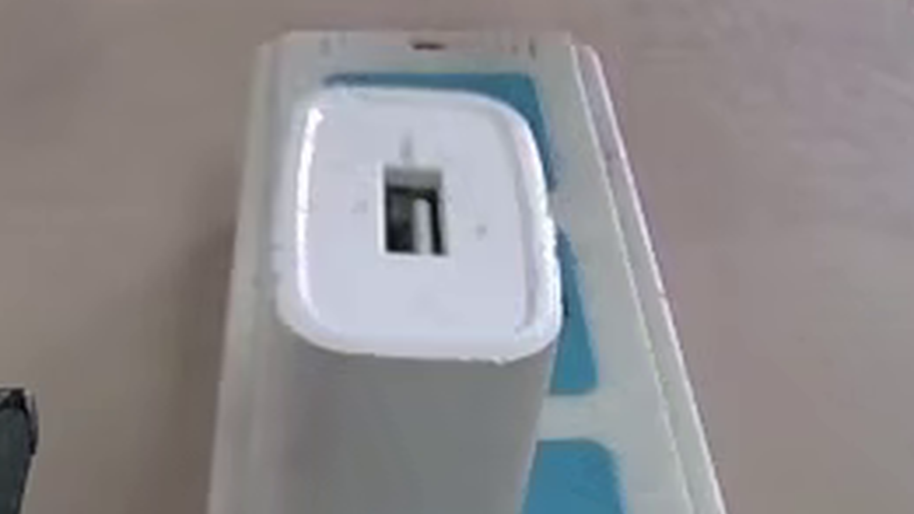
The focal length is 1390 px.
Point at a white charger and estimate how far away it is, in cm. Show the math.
Pixel: (411, 323)
Opposite edges: (265, 391), (541, 412)
Apparent size = sqrt((541 - 265)**2 + (412 - 391)**2) = 277 px
Actual size ~ 2.2 cm
Distance from the camera = focal length * actual size / apparent size = 1390 * 2.2 / 277 = 11.0 cm
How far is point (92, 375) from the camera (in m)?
0.214
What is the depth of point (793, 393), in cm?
21.4
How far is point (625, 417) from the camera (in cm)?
16.1
